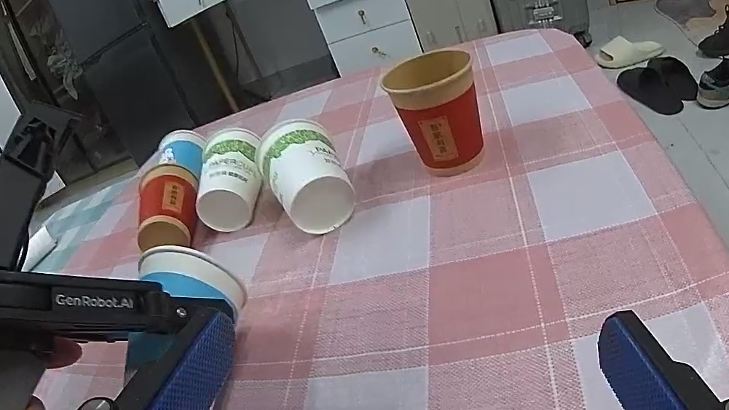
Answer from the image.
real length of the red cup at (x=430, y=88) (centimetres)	10
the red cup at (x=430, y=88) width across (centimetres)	6
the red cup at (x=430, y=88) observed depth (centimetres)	31
